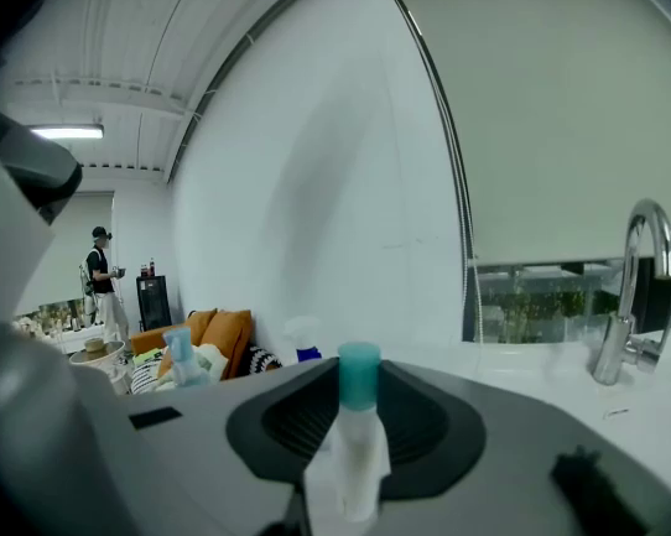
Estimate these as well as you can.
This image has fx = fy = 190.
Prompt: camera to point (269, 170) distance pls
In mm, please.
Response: around 603 millimeters

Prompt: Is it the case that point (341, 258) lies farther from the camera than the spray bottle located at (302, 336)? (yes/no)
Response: yes

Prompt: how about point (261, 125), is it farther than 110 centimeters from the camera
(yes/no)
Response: no

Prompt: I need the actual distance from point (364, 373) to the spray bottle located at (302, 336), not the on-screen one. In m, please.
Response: around 0.10 meters

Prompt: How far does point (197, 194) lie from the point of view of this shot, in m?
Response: around 1.27 meters

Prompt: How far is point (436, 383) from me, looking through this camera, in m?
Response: around 0.07 meters

